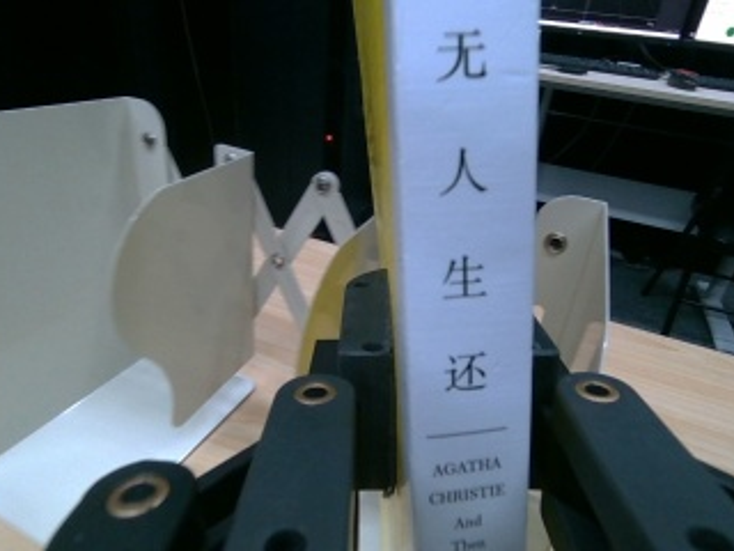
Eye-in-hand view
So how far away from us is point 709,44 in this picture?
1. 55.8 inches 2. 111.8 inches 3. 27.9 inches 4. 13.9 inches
1
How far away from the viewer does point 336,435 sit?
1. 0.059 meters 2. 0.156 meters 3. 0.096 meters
1
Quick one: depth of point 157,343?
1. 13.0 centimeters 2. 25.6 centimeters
2
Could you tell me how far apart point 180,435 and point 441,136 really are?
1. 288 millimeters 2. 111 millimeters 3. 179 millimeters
1
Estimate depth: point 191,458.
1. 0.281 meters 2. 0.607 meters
1
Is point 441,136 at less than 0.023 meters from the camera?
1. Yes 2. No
2
